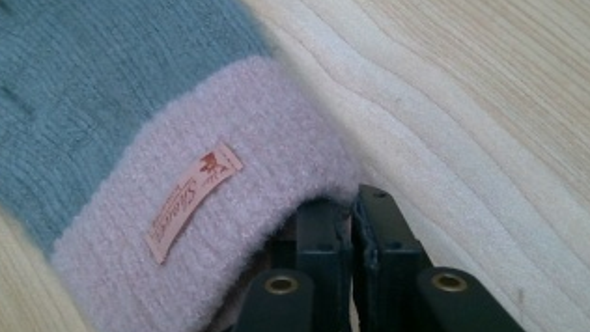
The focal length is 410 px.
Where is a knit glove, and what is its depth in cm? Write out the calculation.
Position in the image: (131, 73)
Edges: (13, 213), (245, 11)
Apparent span = √((245 - 13)² + (213 - 11)²) = 308 px
Actual span ≈ 9.9 cm
Distance from the camera = focal length · actual span / apparent span = 410 · 9.9 / 308 = 13.2 cm
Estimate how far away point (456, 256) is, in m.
0.131
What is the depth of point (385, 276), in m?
0.073
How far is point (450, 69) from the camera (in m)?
0.148
